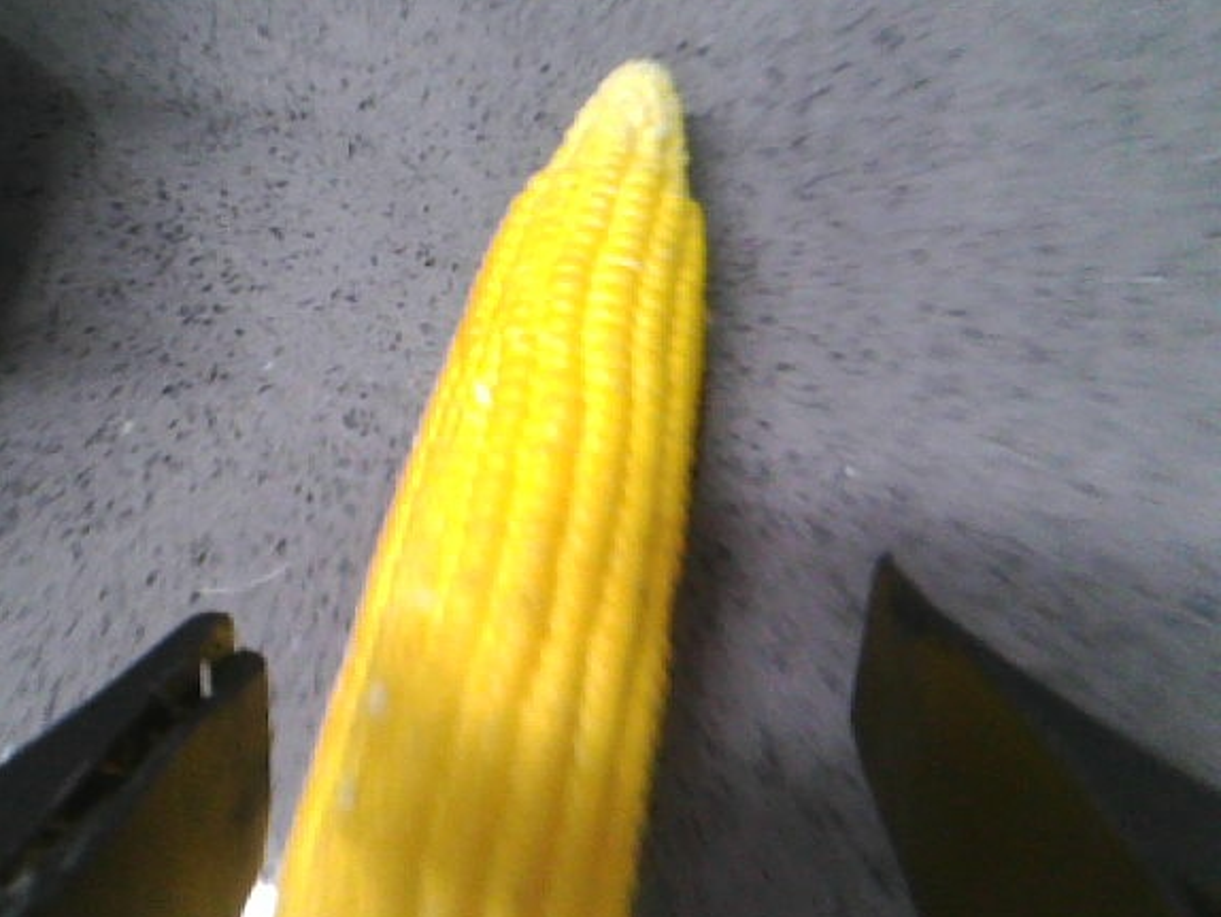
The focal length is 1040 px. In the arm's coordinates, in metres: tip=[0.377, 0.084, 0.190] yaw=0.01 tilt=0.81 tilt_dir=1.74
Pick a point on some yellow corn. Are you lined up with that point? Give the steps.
Yellow corn: pixel (477, 792)
Spot straight below the gripper: (602, 723)
Error right in the image: about -0.017 m
Error up in the image: about -0.009 m
Image right, in the arm's axes = (cos(yaw), sin(yaw)) = (cos(0.01), sin(0.01)) = (1.000, 0.010)
Image up, in the arm's axes = (-sin(yaw), cos(yaw)) = (-0.010, 1.000)
Move = error right * image right + error up * image up = -0.017 * (1.000, 0.010) + (-0.009) * (-0.010, 1.000) = (-0.017, -0.009) m
New position = tip + move = (0.377, 0.084) + (-0.017, -0.009) = (0.360, 0.075) m
Distance to move = sqrt((-0.017)^2 + (-0.009)^2) = 0.019 m
Lined up (within 0.02 m)? 0.019 < 0.02, so yes
